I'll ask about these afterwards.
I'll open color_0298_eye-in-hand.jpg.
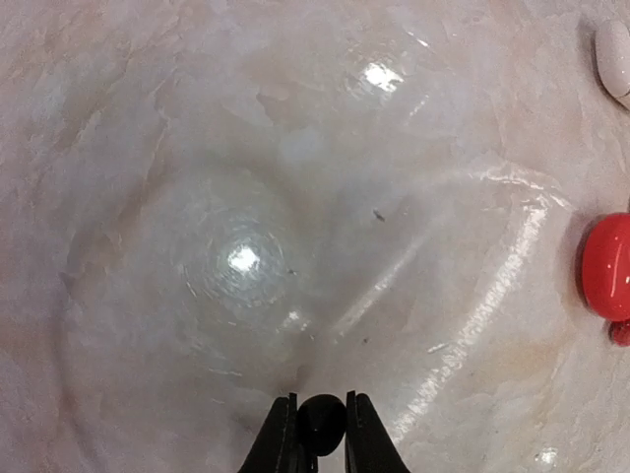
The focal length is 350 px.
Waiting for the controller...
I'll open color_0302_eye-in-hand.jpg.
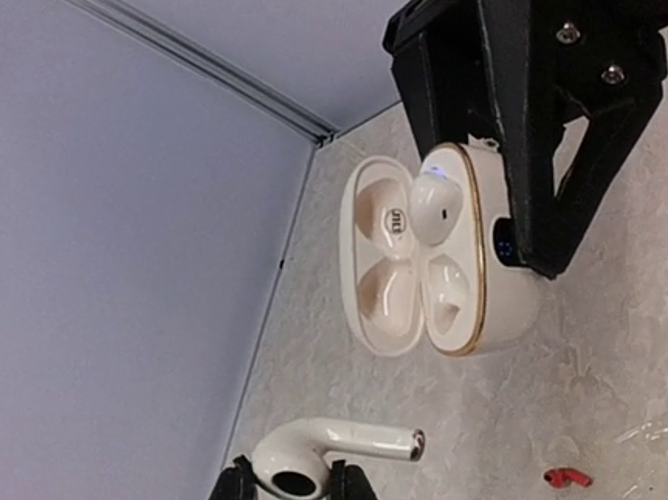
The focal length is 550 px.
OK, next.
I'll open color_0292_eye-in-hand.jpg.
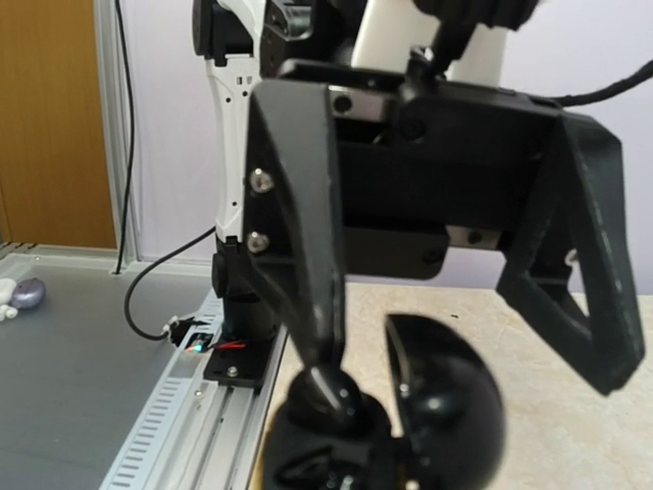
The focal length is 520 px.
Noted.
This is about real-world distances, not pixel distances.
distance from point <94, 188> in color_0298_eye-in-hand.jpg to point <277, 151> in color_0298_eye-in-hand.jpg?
The estimated distance from point <277, 151> in color_0298_eye-in-hand.jpg to point <94, 188> in color_0298_eye-in-hand.jpg is 3.0 in.
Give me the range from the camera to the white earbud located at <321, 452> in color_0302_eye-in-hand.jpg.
The camera's distance to the white earbud located at <321, 452> in color_0302_eye-in-hand.jpg comes out to 3.9 in.
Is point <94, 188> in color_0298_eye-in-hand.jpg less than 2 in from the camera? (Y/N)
N
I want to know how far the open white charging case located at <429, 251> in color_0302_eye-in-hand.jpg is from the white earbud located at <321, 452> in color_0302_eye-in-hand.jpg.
The distance of the open white charging case located at <429, 251> in color_0302_eye-in-hand.jpg from the white earbud located at <321, 452> in color_0302_eye-in-hand.jpg is about 2.4 in.
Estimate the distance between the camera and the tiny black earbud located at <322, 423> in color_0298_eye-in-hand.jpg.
Seen from the camera, the tiny black earbud located at <322, 423> in color_0298_eye-in-hand.jpg lies at a depth of 3.0 in.
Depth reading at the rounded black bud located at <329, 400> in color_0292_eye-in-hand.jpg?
From the lens, the rounded black bud located at <329, 400> in color_0292_eye-in-hand.jpg is about 3.5 in away.
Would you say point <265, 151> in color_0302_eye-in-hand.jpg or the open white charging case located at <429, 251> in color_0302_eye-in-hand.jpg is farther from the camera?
Checking point <265, 151> in color_0302_eye-in-hand.jpg against the open white charging case located at <429, 251> in color_0302_eye-in-hand.jpg, the farther from the camera turns out to be point <265, 151> in color_0302_eye-in-hand.jpg.
